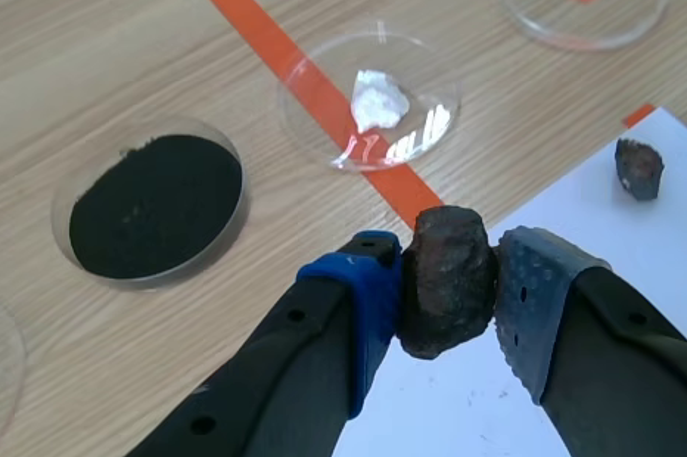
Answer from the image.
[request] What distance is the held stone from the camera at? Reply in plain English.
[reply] The held stone appears at a camera distance of 124 millimeters.
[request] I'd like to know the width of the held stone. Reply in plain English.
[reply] Edge to edge, the held stone spans 21 millimeters.
